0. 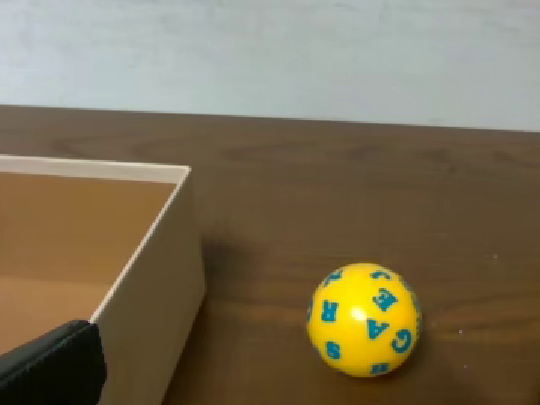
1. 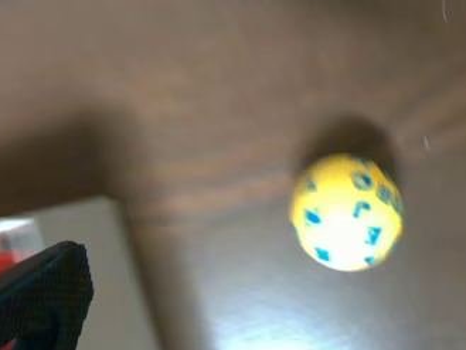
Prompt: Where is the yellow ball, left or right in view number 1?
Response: right

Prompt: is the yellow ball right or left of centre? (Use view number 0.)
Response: right

